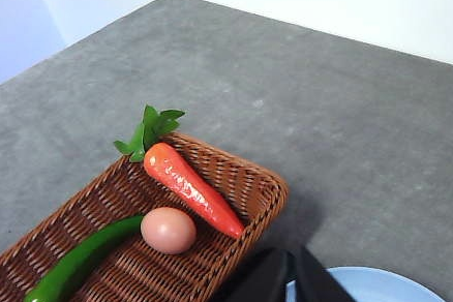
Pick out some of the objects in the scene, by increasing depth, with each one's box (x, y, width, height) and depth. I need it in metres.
pink egg: [141, 207, 54, 47], 0.439 m
orange object: [144, 142, 100, 97], 0.482 m
red carrot: [114, 105, 130, 134], 0.482 m

